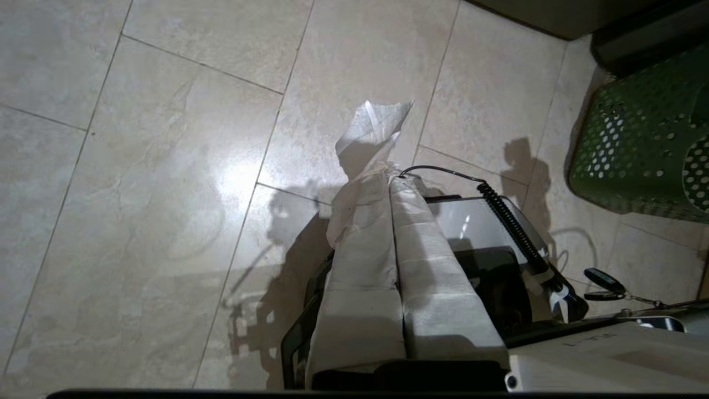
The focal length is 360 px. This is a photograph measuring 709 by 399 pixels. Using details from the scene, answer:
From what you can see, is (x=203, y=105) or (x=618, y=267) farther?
(x=618, y=267)

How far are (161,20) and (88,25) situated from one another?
13.8 cm

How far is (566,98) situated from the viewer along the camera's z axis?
1028 mm

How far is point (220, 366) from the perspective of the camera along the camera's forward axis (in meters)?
0.828

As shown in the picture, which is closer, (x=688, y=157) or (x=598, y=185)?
(x=688, y=157)

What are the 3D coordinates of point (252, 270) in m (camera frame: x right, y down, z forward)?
(-0.240, 0.152, 0.840)

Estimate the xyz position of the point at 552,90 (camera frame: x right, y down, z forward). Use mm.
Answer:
(553, -324, 1016)

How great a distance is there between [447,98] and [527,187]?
336 mm

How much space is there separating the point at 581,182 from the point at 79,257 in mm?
1225

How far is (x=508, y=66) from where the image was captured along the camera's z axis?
979mm

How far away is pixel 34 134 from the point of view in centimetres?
72.6

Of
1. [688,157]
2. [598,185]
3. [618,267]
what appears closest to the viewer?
[688,157]

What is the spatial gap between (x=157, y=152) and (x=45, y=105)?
22.3 centimetres

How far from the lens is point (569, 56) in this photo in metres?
1.025

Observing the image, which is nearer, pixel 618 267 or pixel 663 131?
pixel 663 131

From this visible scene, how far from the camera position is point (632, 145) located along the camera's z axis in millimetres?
839

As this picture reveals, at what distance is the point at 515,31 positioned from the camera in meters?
0.979

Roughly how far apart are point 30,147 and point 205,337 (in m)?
0.532

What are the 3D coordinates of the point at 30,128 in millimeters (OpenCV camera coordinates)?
(-657, -155, 724)

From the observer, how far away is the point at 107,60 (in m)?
0.750

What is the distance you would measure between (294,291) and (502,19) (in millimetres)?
892

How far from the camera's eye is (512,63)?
981 millimetres

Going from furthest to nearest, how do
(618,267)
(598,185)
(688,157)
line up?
(618,267) > (598,185) > (688,157)
